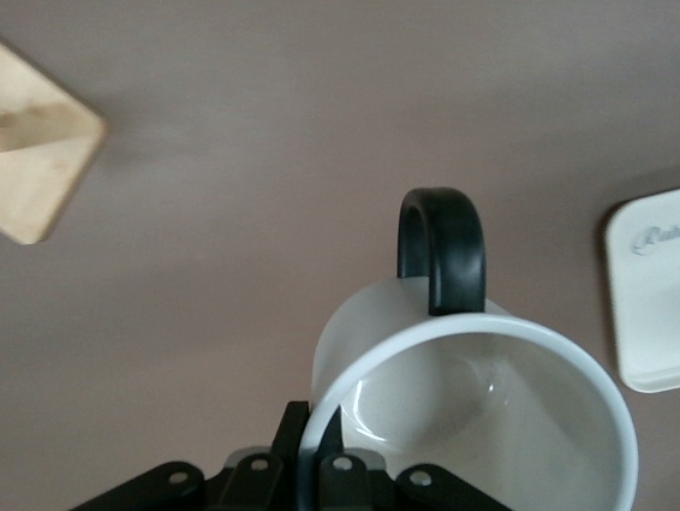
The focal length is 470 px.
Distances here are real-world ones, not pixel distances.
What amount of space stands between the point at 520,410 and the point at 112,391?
0.508 meters

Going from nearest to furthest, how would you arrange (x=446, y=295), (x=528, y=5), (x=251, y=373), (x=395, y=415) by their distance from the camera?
(x=446, y=295) → (x=395, y=415) → (x=528, y=5) → (x=251, y=373)

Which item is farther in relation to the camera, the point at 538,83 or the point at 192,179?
the point at 192,179

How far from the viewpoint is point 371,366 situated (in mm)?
122

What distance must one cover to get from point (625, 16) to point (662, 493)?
0.540 meters

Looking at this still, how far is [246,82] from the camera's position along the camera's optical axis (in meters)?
0.444

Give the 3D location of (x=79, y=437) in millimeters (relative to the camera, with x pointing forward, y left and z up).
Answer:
(562, 319, -223)

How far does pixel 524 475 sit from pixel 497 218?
0.338m

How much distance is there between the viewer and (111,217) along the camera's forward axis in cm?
48.5

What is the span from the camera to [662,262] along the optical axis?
0.473 m

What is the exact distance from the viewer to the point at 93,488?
0.584m

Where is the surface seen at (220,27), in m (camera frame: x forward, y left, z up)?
(0.432, 0.110, 0.210)

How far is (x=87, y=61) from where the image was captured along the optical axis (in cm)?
44.4

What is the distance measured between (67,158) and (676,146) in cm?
59.3

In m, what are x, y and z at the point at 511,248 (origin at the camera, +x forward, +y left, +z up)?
(0.478, -0.176, 0.007)

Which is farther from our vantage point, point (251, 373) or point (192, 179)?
point (251, 373)

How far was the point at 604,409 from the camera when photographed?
135mm

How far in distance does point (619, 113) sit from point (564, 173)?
0.235 feet

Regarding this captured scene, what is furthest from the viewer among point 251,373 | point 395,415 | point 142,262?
point 251,373

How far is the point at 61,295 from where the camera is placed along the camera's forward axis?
20.12 inches

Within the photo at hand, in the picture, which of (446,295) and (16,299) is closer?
(446,295)

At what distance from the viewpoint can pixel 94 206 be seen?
0.482 m

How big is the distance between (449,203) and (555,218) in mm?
382
